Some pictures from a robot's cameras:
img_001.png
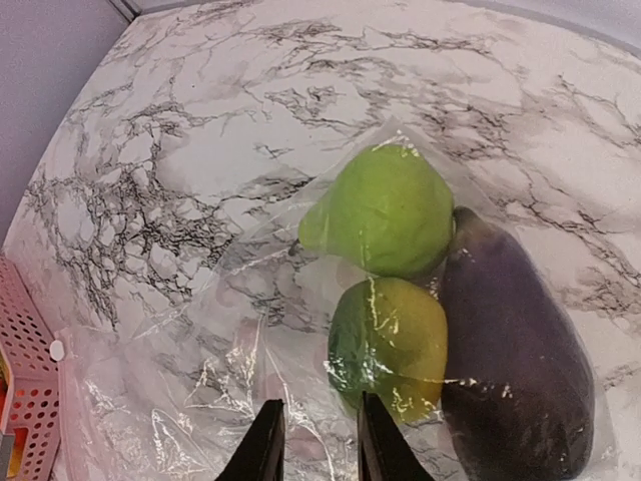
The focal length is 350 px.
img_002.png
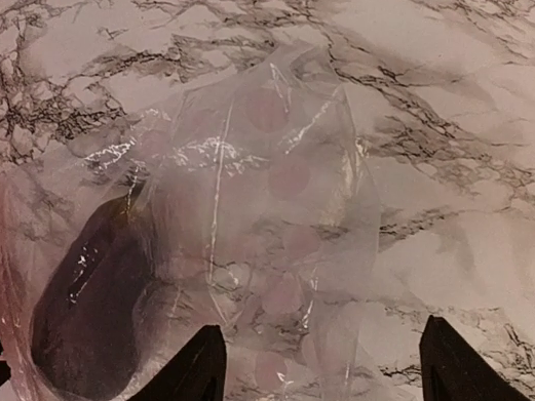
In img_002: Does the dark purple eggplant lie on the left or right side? left
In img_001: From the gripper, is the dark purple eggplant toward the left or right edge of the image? right
